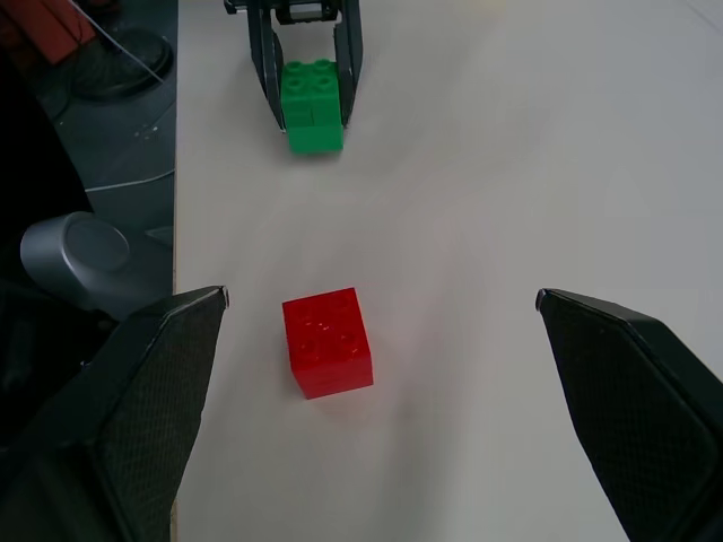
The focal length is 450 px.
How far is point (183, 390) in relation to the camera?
0.076 metres

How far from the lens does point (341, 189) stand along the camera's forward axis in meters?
0.261

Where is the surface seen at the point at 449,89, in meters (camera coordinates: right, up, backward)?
(0.064, 0.124, -0.305)

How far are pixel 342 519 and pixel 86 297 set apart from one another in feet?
1.040

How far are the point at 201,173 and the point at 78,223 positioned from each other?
19.3 cm

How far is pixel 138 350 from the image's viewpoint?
6.4 centimetres

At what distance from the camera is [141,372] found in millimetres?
62

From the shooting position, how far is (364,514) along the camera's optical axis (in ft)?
0.550

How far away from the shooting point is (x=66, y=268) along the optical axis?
0.366 meters

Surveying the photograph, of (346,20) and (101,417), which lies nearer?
(101,417)

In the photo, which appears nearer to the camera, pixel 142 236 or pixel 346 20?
pixel 346 20

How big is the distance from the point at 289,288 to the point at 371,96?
0.157 m

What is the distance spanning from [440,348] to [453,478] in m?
0.055

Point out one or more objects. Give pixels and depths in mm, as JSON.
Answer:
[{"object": "red cube", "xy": [329, 342], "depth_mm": 172}]

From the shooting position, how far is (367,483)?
0.174 m

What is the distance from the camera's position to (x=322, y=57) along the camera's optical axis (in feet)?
1.101

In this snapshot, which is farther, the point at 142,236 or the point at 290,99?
the point at 142,236

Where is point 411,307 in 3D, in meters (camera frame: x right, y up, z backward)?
(0.027, -0.018, -0.215)
